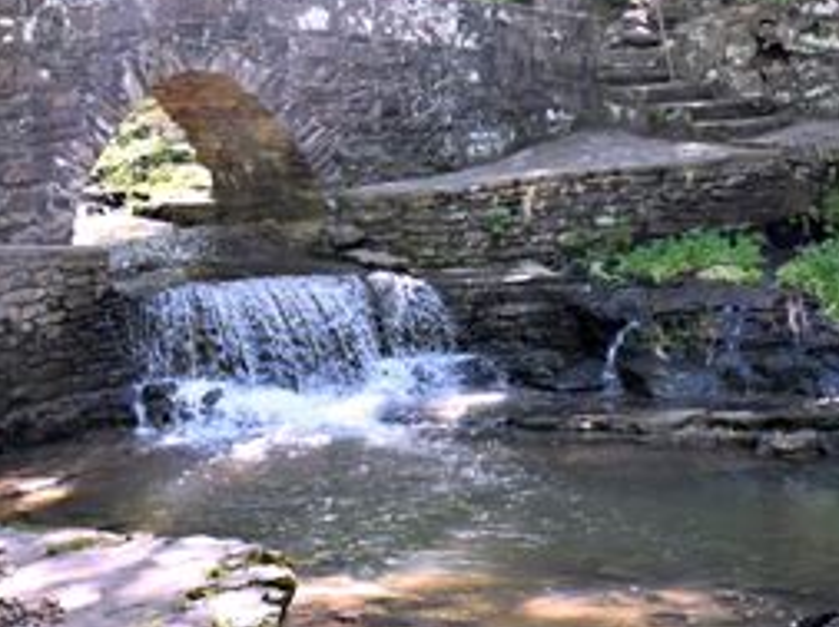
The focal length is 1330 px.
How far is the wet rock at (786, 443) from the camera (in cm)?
756.4
